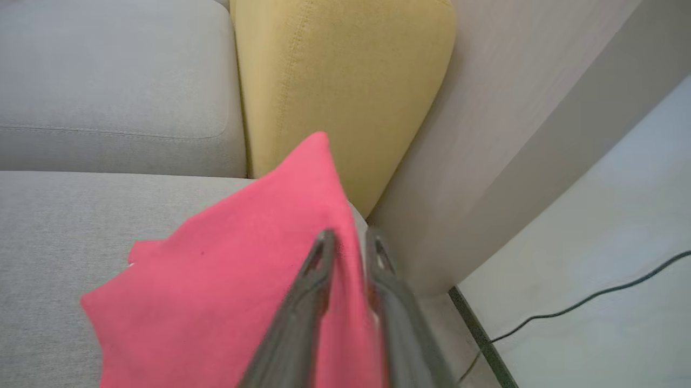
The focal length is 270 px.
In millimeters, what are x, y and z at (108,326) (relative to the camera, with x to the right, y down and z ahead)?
(-162, 76, 174)

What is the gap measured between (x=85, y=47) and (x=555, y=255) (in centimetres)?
107.5

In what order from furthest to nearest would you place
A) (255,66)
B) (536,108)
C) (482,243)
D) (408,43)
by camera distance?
(482,243) → (255,66) → (408,43) → (536,108)

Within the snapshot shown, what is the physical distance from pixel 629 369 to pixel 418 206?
48.0cm

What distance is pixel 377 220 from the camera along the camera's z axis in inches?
28.05

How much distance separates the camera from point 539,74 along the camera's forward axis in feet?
1.162

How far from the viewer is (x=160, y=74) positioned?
0.550 meters

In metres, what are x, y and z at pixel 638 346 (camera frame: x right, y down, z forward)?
(0.511, 0.229, 0.431)

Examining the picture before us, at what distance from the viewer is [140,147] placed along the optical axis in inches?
17.39

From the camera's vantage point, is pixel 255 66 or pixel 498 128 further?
pixel 255 66

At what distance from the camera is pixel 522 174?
1.465ft

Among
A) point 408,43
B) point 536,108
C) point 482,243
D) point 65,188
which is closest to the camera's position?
point 65,188

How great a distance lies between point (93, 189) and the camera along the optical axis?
0.304 meters

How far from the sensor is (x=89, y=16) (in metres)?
0.624

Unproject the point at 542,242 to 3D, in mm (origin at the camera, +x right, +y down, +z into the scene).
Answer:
(427, 60, 567)

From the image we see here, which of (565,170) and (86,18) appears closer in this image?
(565,170)

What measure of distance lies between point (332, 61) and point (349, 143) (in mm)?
146

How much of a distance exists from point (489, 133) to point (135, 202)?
0.508m

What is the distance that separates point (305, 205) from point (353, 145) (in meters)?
0.397

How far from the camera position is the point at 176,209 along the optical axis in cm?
31.8

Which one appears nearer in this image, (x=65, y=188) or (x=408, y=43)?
(x=65, y=188)

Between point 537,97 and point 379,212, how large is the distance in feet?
1.357

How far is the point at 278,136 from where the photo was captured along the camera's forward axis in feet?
1.515
